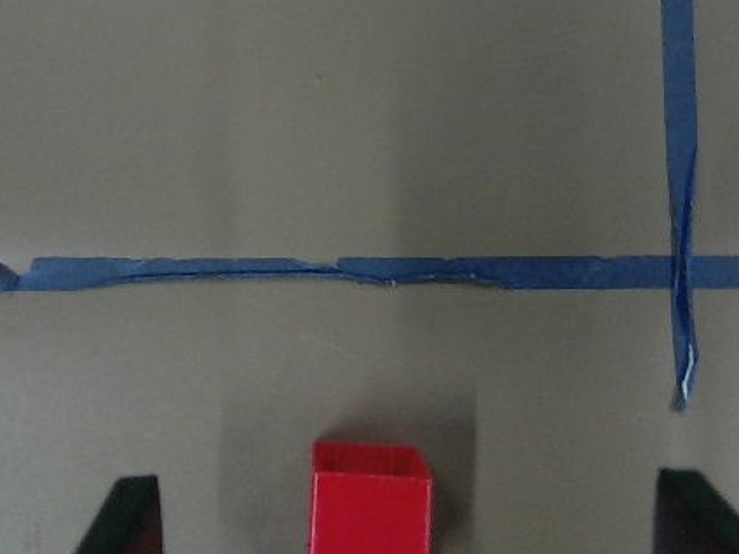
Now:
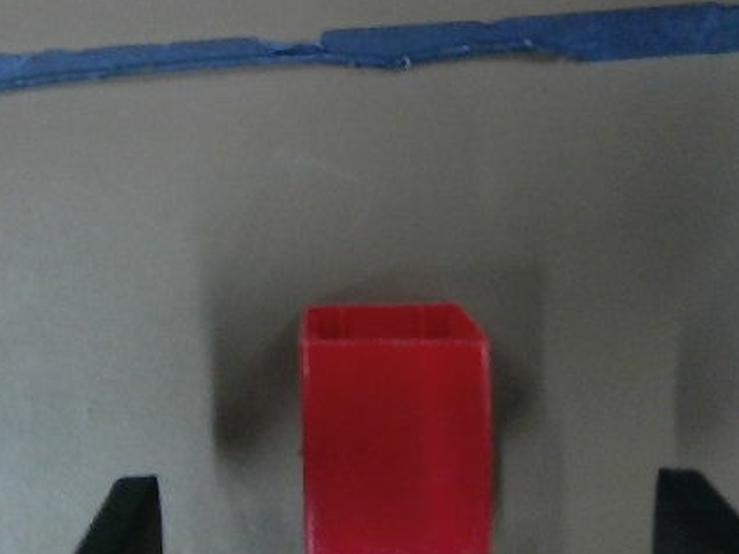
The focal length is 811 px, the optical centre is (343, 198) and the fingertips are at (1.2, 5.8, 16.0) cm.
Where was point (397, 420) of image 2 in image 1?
[370, 530]
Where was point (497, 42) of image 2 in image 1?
[453, 273]
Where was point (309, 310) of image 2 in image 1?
[316, 445]
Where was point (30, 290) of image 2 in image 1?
[127, 418]
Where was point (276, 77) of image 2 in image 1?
[305, 286]
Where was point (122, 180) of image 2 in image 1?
[197, 347]
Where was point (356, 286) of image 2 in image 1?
[347, 427]
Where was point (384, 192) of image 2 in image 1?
[372, 366]
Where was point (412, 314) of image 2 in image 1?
[385, 454]
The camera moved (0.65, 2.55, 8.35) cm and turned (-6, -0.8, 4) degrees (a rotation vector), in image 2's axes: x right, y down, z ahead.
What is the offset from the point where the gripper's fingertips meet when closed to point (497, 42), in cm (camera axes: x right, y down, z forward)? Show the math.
Same point in image 1: (453, 273)
Lens distortion: small
Corrected for the turn = (453, 273) rotated by (6, 0.8, -4) degrees = (466, 180)
Parallax in y = 180 - 42 = 138 px
Pixels from centre = 180 - 198 = -18 px
Depth = (focal length · move down - pixels from centre · move ahead) / parallax = (811 · 2.55 - (-18) · 8.35) / 138 = (2068.05 - (-150.3)) / 138 = 2218.35 / 138 = 16.1 cm
Right of the camera = (x - centre x) · depth / focal length = (497 - 343) · 16.1 / 811 = 3.1 cm
Down from the camera = (y - centre y) · depth / focal length = (42 - 198) · 16.1 / 811 = -3.1 cm
Offset = (right, down, depth) - fingertips = (3.1, -3.1, 16.1) - (1.2, 5.8, 16.0) = (1.9, -8.9, 0.1) cm
Would the fingertips close on that exact spot? no
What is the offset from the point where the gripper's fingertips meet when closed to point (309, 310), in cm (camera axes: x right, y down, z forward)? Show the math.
Same point in image 1: (316, 445)
Lens distortion: small
Corrected for the turn = (316, 445) rotated by (6, 0.8, -4) degrees = (342, 356)
Parallax in y = 356 - 310 = 46 px
Pixels from centre = 356 - 198 = 158 px
Depth = (focal length · move down - pixels from centre · move ahead) / parallax = (811 · 2.55 - 158 · 8.35) / 46 = (2068.05 - 1319.3) / 46 = 748.75 / 46 = 16.3 cm
Right of the camera = (x - centre x) · depth / focal length = (309 - 343) · 16.3 / 811 = -0.7 cm
Down from the camera = (y - centre y) · depth / focal length = (310 - 198) · 16.3 / 811 = 2.3 cm
Offset = (right, down, depth) - fingertips = (-0.7, 2.3, 16.3) - (1.2, 5.8, 16.0) = (-1.9, -3.5, 0.3) cm
Would the fingertips close on that exact spot? no
